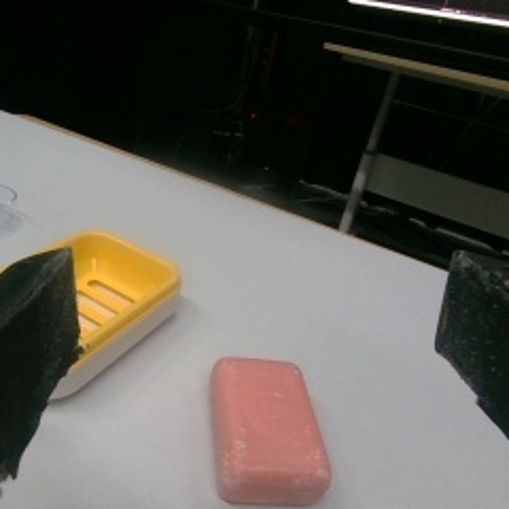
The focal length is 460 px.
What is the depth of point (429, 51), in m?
1.196
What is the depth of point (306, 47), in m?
1.782
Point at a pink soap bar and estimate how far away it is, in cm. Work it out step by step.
Location: (272, 463)
Edge pixels: (215, 431), (319, 431)
Size in pixels = 319 - 215 = 104 px
Physical size ≈ 5.2 cm
Depth = focal length * physical size / size in pixels = 460 * 5.2 / 104 = 23.0 cm
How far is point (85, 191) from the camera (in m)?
0.491
